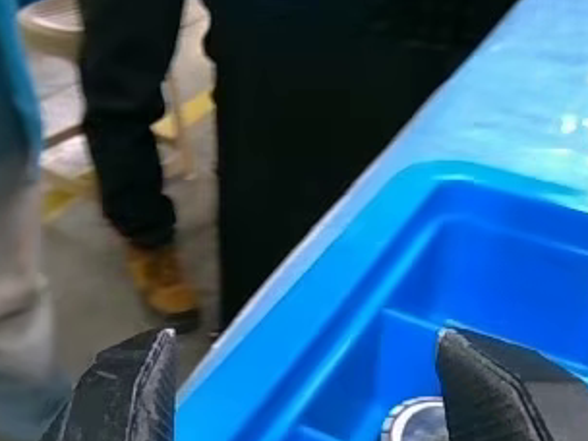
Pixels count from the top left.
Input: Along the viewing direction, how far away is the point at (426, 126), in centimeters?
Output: 40.0 centimeters.
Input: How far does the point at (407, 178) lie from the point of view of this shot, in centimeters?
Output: 23.6 centimeters.
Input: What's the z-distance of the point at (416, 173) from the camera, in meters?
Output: 0.238 meters.
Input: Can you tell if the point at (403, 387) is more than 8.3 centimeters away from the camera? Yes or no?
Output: Yes.
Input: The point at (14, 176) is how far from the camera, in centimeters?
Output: 76.3 centimeters.
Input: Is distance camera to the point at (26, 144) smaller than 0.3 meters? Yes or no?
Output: No.
